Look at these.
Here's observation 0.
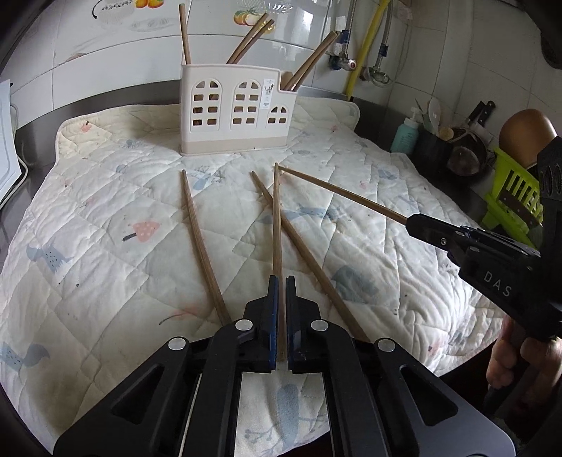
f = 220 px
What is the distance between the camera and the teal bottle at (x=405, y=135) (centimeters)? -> ~50.4 cm
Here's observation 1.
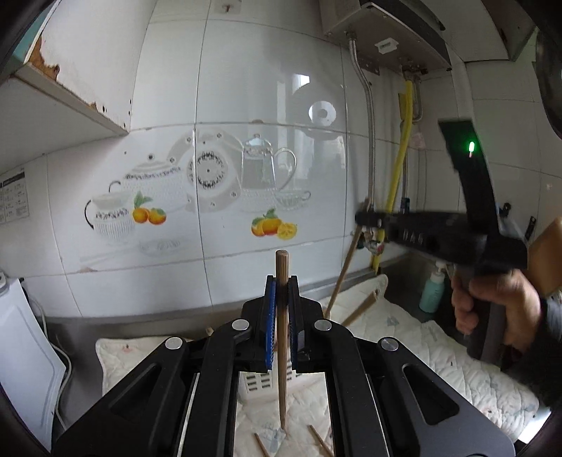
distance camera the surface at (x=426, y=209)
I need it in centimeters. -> ~59.4 cm
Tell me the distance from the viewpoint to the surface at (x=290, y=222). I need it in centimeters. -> ~45.2 cm
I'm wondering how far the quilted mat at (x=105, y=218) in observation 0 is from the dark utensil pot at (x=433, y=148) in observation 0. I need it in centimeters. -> ~68.0 cm
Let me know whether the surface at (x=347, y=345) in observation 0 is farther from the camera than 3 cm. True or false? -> true
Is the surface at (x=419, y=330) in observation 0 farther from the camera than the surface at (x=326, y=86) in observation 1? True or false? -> false
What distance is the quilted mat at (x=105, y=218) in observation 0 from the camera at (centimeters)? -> ~16.9 cm
